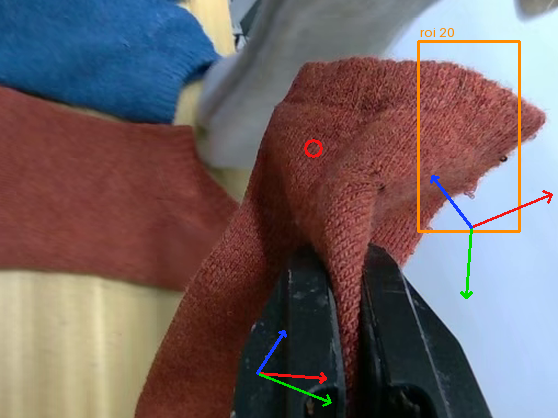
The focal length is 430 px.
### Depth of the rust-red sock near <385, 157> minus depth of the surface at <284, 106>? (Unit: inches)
-1.5 in

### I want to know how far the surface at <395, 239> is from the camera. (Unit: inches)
3.8 in

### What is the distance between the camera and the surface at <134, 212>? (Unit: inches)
9.5 in

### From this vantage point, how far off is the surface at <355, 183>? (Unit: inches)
3.1 in

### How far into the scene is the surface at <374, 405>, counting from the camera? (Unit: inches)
2.4 in

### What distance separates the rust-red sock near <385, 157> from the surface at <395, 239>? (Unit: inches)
0.9 in

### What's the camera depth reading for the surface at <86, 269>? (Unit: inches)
8.4 in

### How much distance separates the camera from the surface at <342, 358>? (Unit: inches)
2.4 in

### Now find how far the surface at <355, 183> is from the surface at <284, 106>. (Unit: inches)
1.9 in

